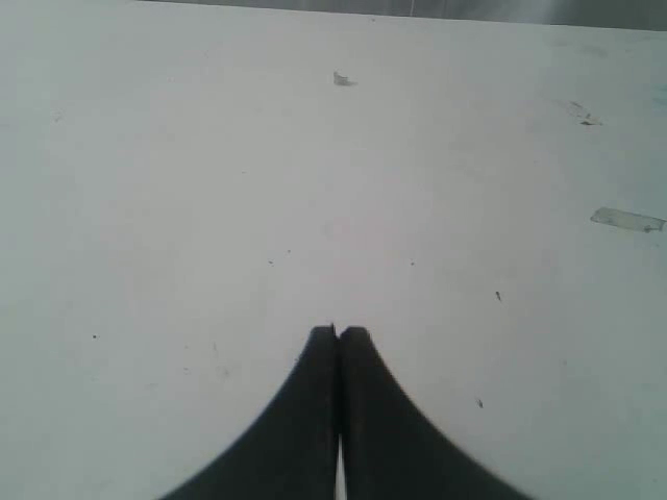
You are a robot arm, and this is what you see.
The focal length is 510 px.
The actual distance between the point at x=183, y=408 and the point at x=441, y=446 is close to 218mm.
The actual distance between the point at x=468, y=189 and the point at x=67, y=148 is close to 331mm.
The actual distance between the point at x=551, y=311 and the point at x=534, y=146 is close to 194mm.
The point at x=534, y=146 appears at a camera distance of 459mm.
The estimated depth of the point at x=67, y=148 from the camera is 430mm.
Relative to the camera, the point at x=468, y=189 sits at a depth of 407mm.
